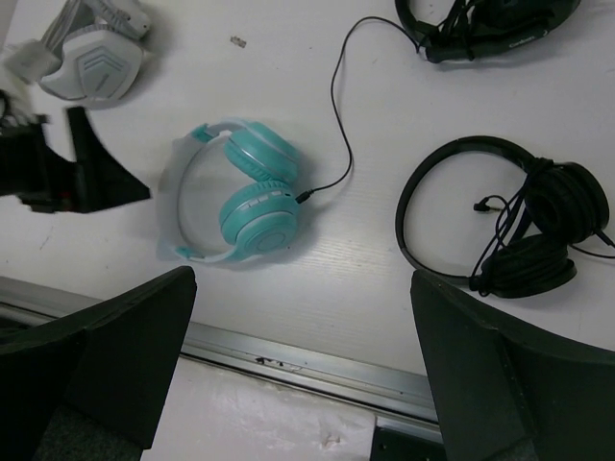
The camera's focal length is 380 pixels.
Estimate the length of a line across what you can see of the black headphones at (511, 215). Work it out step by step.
True span ≈ 13.5 cm
Edge pixels: (485, 295), (531, 155)
Span in pixels = sqrt((531 - 485)^2 + (295 - 155)^2) = 147 px
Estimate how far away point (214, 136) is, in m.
0.494
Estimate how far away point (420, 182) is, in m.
0.399
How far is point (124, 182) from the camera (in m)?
0.398
